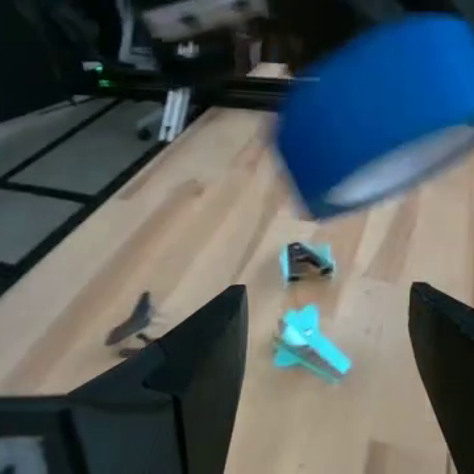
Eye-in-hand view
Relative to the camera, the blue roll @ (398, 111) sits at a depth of 9.8 cm.
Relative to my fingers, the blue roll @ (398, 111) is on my right.
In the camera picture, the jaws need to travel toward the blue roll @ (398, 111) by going up.
